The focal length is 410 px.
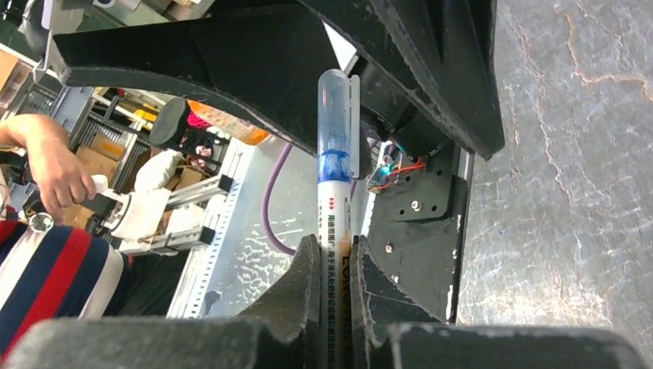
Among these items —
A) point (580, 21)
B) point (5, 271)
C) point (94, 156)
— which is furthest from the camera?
point (94, 156)

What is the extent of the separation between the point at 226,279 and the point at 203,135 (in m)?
2.201

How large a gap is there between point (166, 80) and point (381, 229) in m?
0.338

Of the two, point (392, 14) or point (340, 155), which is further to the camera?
point (340, 155)

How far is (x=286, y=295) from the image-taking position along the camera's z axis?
0.090 meters

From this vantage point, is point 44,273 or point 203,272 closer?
point 203,272

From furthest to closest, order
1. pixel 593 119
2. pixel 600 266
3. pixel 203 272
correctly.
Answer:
pixel 203 272, pixel 593 119, pixel 600 266

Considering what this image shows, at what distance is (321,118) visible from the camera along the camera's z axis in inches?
5.69

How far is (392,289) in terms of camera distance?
0.305 feet

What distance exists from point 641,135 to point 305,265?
313mm

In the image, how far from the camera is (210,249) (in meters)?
0.737

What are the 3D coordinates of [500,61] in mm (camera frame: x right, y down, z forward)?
(188, -133, 434)

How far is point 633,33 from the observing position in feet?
1.107

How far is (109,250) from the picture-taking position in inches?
39.39

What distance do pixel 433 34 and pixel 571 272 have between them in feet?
0.849

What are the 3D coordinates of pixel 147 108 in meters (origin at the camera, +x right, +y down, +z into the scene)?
(-1.539, -0.653, 3.574)

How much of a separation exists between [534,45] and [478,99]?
35.4 cm

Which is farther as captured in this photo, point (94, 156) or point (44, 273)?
point (94, 156)

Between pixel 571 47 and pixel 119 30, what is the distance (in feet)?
1.292

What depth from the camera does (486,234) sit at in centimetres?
35.6

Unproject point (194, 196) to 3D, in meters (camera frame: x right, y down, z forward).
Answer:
(-0.277, 0.026, 0.864)

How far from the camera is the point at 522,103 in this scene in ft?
1.278

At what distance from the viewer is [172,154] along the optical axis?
2.701 metres
